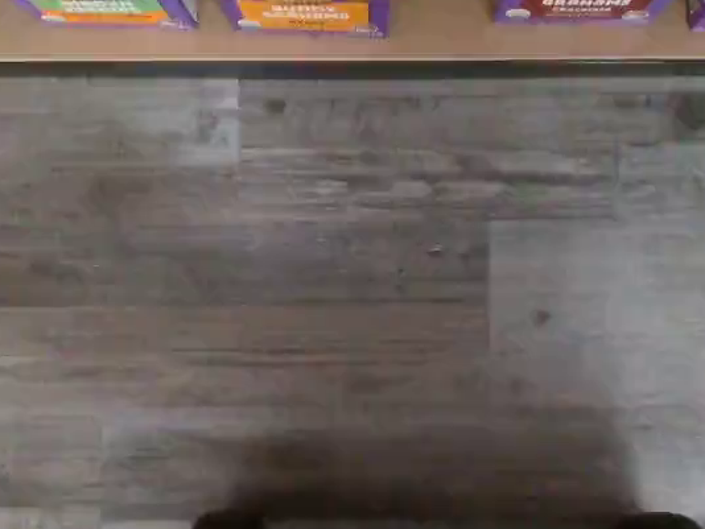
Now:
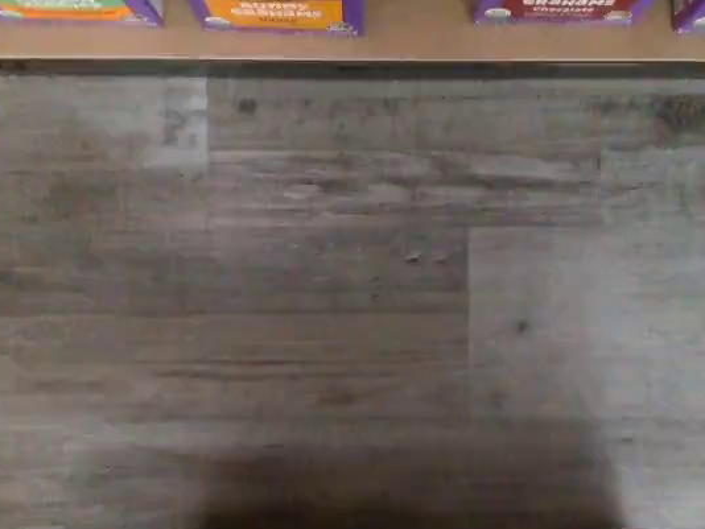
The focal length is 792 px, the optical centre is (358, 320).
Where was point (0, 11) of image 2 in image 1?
[44, 16]
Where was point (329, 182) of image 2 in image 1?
[355, 178]
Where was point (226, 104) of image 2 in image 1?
[257, 104]
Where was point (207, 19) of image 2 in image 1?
[240, 21]
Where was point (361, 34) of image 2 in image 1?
[385, 36]
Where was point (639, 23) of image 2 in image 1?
[656, 22]
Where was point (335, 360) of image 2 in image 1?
[361, 349]
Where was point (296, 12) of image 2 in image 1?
[324, 14]
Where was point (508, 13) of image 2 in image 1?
[528, 14]
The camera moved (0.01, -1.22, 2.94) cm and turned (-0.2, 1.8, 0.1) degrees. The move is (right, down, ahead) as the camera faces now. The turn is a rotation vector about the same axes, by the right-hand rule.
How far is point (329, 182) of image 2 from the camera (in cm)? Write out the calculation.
Same point in image 1: (355, 178)
Lens distortion: small
With the camera's turn undone = (355, 178) rotated by (0.2, -1.8, -0.1) degrees = (330, 175)
Disparity in y = 175 - 182 = -7 px, too small to triangulate
Estimated depth ≈ 76.1 cm
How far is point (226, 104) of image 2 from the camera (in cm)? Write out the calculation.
Same point in image 1: (257, 104)
Lens distortion: small
With the camera's turn undone = (257, 104) rotated by (0.2, -1.8, -0.1) degrees = (231, 100)
Disparity in x = 231 - 226 = 5 px, too small to triangulate
Estimated depth ≈ 76.0 cm
